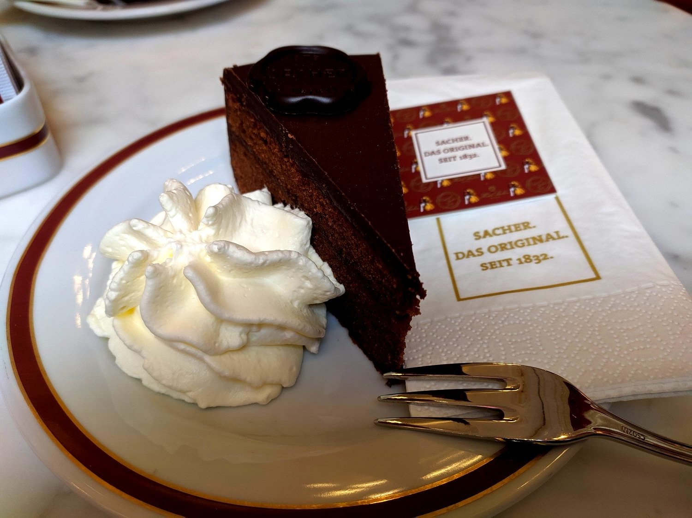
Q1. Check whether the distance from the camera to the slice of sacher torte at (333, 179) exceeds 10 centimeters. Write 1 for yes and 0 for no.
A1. 1

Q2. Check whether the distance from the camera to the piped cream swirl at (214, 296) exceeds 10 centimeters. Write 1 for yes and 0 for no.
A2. 1

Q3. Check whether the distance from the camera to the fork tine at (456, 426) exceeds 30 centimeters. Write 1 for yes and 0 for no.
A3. 0

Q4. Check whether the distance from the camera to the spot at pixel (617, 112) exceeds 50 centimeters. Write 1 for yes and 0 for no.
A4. 0

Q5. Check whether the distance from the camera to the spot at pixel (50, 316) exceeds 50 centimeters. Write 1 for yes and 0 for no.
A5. 0

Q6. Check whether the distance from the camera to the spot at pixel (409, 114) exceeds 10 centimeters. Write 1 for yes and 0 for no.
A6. 1

